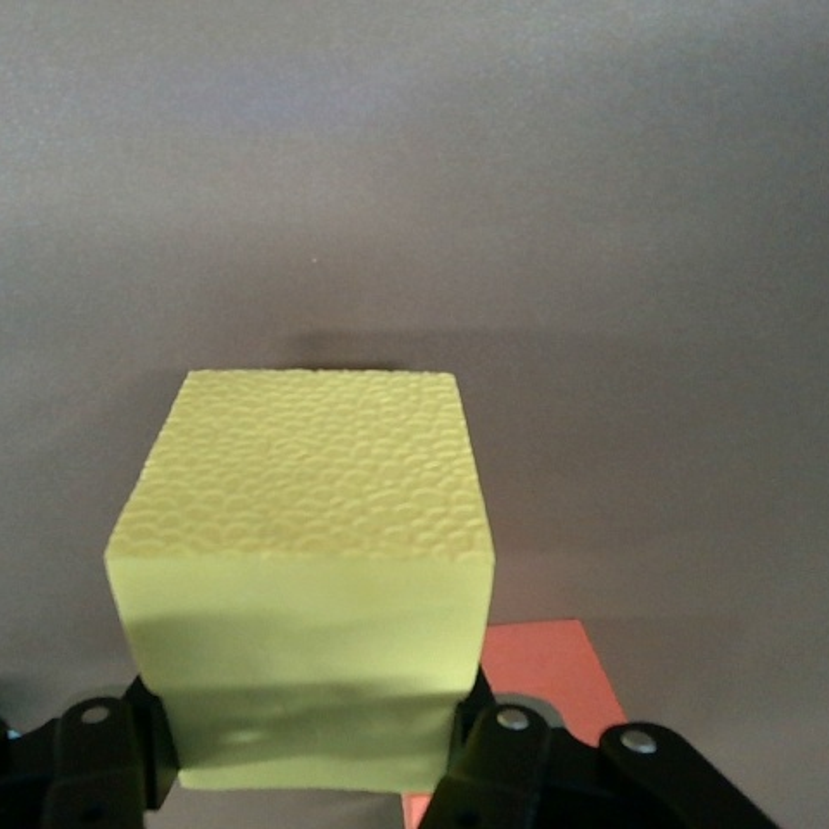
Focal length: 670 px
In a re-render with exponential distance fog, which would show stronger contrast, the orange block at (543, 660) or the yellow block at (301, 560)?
the yellow block
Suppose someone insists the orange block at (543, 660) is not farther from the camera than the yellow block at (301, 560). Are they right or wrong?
wrong
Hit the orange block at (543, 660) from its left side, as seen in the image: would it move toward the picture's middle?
no
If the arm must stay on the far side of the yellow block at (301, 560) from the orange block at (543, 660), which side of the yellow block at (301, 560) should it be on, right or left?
left
